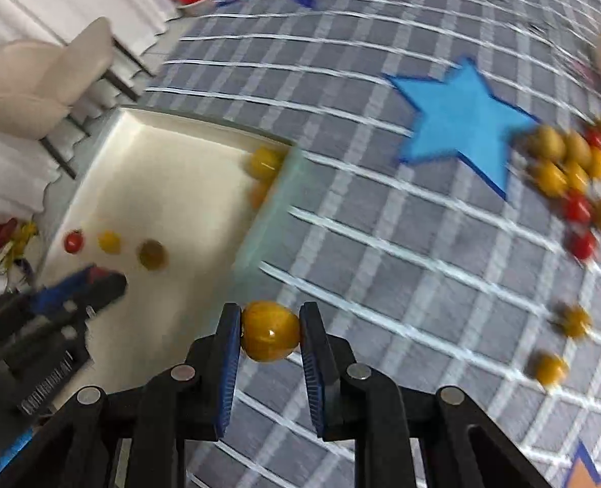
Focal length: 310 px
How much farther pixel 492,278 is than pixel 320,361 from the camera: 88 millimeters.
From the lens, pixel 303,171 is about 214 millimeters away.
The difference in camera distance, pixel 132,278 minus pixel 2,304, is 110 millimeters.
